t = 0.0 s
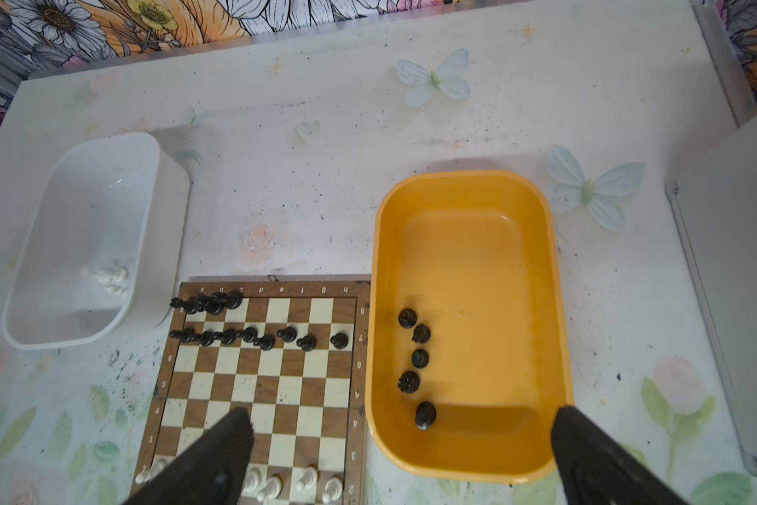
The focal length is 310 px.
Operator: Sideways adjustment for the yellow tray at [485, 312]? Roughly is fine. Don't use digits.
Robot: Right nine centimetres
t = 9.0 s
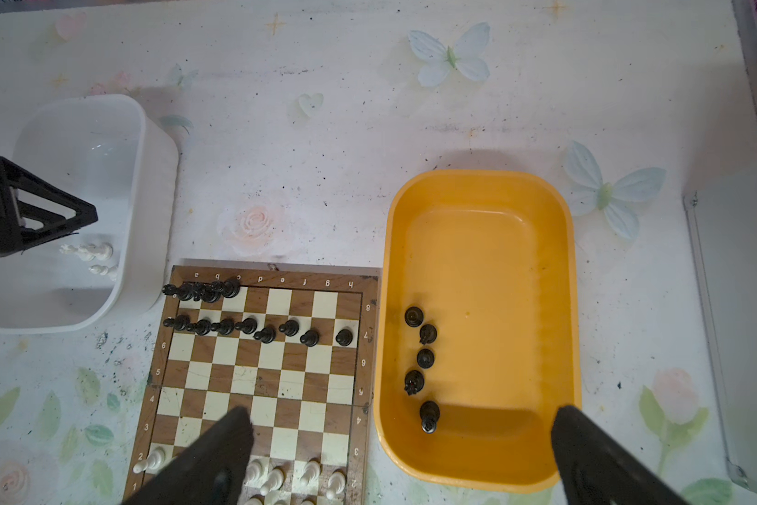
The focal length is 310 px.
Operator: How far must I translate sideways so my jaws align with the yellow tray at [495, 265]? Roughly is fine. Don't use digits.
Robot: Right ten centimetres
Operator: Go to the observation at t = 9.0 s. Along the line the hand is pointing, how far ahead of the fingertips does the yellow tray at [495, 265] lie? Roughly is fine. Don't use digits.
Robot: Twenty-two centimetres
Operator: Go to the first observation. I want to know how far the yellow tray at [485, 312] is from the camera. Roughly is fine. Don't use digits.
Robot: Thirty-two centimetres
